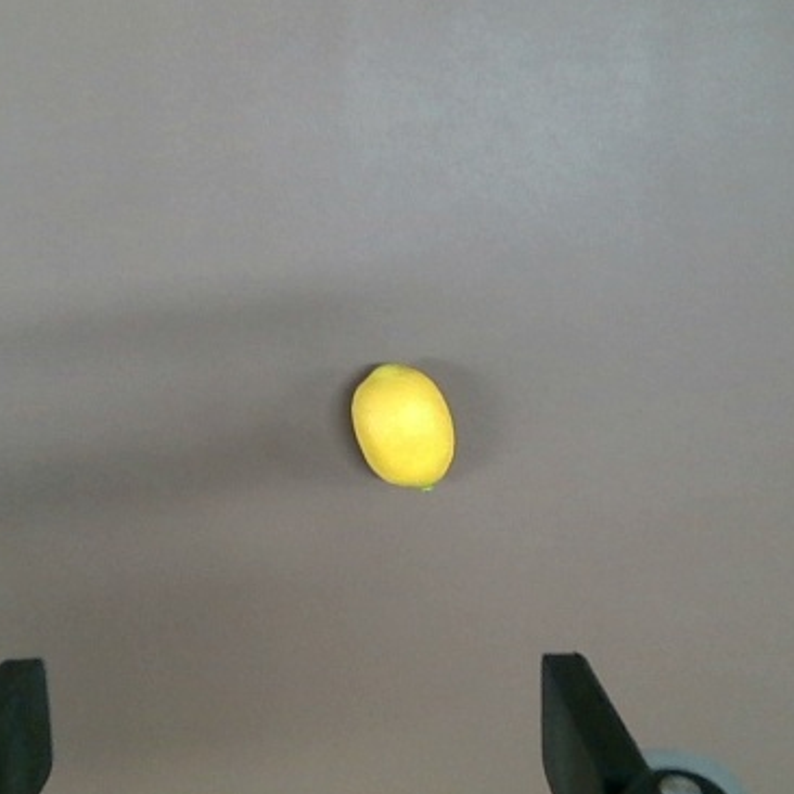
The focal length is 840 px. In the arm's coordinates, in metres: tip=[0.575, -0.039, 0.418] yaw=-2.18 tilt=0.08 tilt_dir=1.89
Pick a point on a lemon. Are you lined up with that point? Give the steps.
Lemon: pixel (402, 421)
Going straight down, the gripper lands at: (358, 340)
Offset right in the image ≈ 0.029 m
Offset up in the image ≈ -0.045 m
Image right, in the arm's axes = (cos(yaw), sin(yaw)) = (cos(-2.18), sin(-2.18)) = (-0.572, -0.820)
Image up, in the arm's axes = (-sin(yaw), cos(yaw)) = (0.820, -0.572)
Move = offset right × image right + offset up × image up = 0.029 × (-0.572, -0.820) + (-0.045) × (0.820, -0.572) = (-0.053, 0.002) m
New position = tip + move = (0.575, -0.039) + (-0.053, 0.002) = (0.522, -0.037) m
Distance to move = √((-0.053)² + 0.002²) = 0.053 m
Lined up (within 0.02 m)? 0.053 ≥ 0.02, so no
